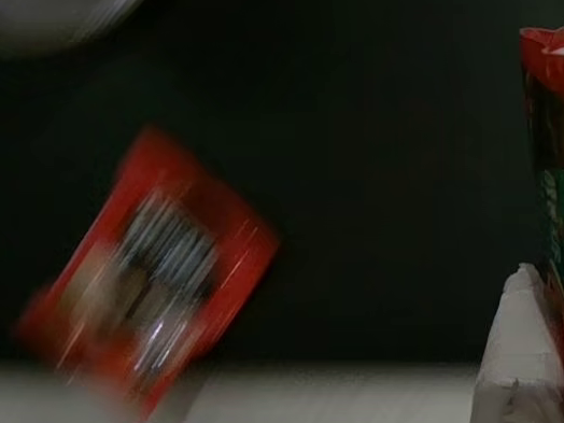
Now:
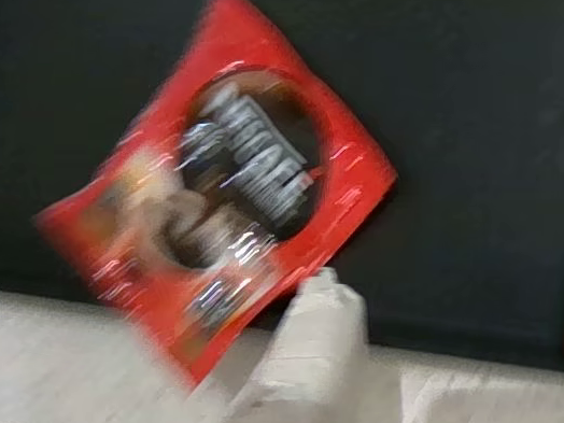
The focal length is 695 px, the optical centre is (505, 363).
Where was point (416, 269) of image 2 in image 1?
[305, 310]
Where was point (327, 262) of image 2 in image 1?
[235, 317]
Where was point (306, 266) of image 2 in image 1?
[218, 323]
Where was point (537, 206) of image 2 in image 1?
[384, 252]
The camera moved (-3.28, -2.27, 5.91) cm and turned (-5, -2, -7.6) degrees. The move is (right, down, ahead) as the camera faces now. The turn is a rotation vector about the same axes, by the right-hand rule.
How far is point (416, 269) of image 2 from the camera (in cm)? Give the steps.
In image 1: (305, 310)
Lens distortion: small
With the camera's turn undone = (305, 310) rotated by (5, 2, 7.6) degrees = (341, 225)
Disparity in x = 341 - 416 = -75 px
Pixels from centre = 341 - 505 = -164 px
Depth = (focal length * move right - pixels from centre * move ahead) / disparity = (695 * (-3.28) - (-164) * 5.91) / (-75) = (-2279.6 - (-969.24)) / (-75) = -1310.36 / (-75) = 17.5 cm
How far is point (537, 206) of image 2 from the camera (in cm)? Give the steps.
In image 1: (384, 252)
Lens distortion: small
With the camera's turn undone = (384, 252) rotated by (5, 2, 7.6) degrees = (427, 176)
Disparity in x = 427 - 537 = -110 px
Pixels from centre = 427 - 505 = -78 px
Depth = (focal length * move right - pixels from centre * move ahead) / disparity = (695 * (-3.28) - (-78) * 5.91) / (-110) = (-2279.6 - (-460.98)) / (-110) = -1818.62 / (-110) = 16.5 cm
